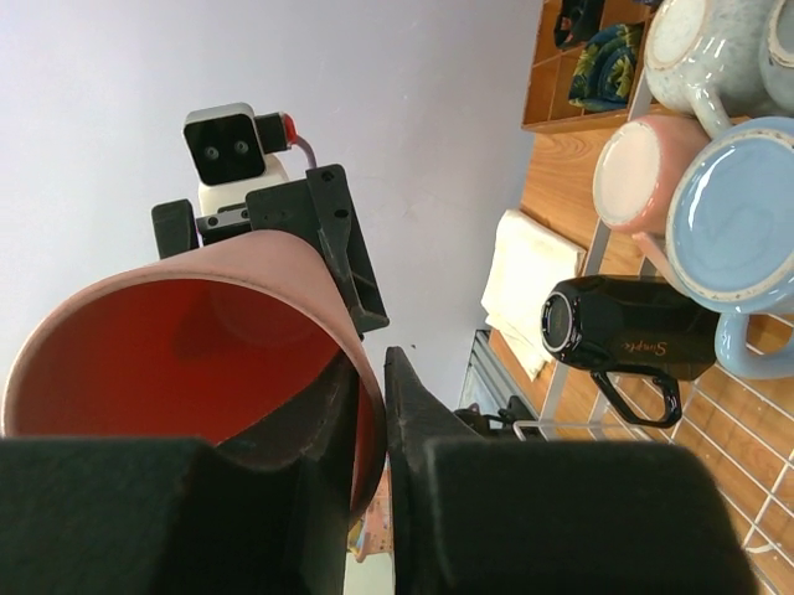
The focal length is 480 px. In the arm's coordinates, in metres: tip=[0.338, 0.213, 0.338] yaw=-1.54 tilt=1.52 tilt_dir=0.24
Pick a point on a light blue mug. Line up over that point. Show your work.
Light blue mug: pixel (728, 236)
Spot straight below the gripper: (372, 357)
Gap right in the picture ~ -0.026 m (as if seen from straight overhead; perspective puts the point's pixel right of the landing spot)
Gap up in the picture ~ 0.097 m
Picture right, in the arm's axes = (cos(yaw), sin(yaw)) = (cos(-1.54), sin(-1.54)) = (0.031, -1.000)
Picture up, in the arm's axes = (-sin(yaw), cos(yaw)) = (1.000, 0.031)
Move = gap right * picture right + gap up * picture up = -0.026 * (0.031, -1.000) + 0.097 * (1.000, 0.031) = (0.096, 0.029) m
New position = tip + move = (0.338, 0.213) + (0.096, 0.029) = (0.434, 0.242) m
Length of the move = sqrt(0.096**2 + 0.029**2) = 0.100 m
Lined up already (within 0.02 m)? 0.100 >= 0.02, so no
